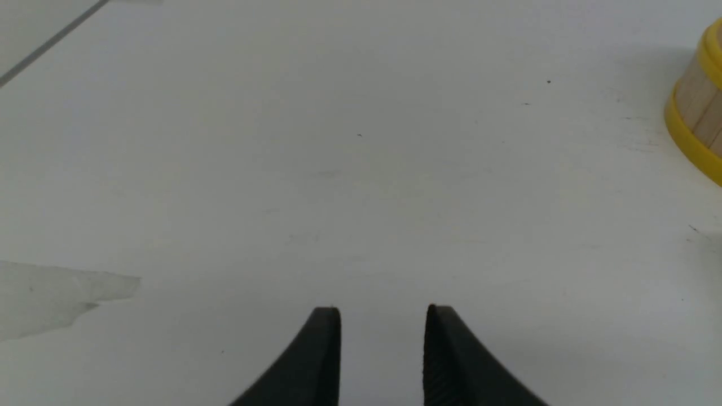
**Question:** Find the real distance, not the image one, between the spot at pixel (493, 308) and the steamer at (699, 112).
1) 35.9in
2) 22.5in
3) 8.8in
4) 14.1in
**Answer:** 3

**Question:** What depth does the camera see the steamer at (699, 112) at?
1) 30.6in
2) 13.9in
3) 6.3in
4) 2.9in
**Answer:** 2

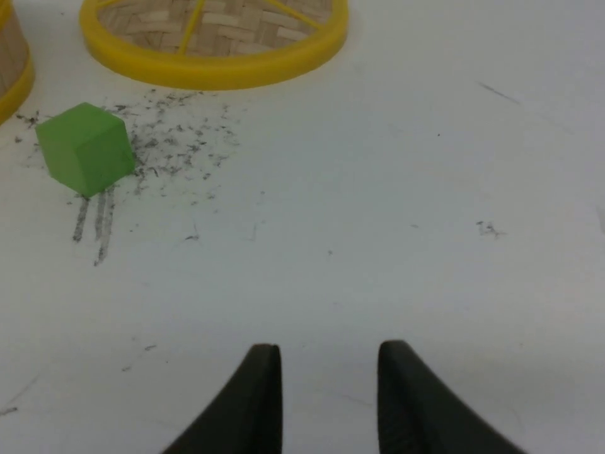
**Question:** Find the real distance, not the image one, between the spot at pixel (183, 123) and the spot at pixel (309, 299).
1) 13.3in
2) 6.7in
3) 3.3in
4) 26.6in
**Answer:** 2

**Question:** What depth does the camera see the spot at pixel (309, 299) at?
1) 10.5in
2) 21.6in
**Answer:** 1

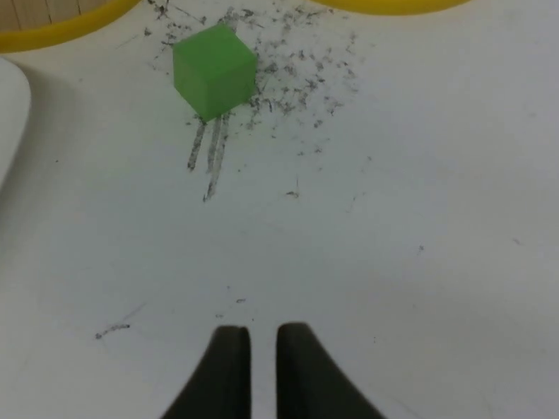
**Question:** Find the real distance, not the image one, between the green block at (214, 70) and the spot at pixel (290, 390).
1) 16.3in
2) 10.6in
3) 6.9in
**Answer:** 2

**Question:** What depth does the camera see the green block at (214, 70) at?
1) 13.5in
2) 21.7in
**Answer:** 1

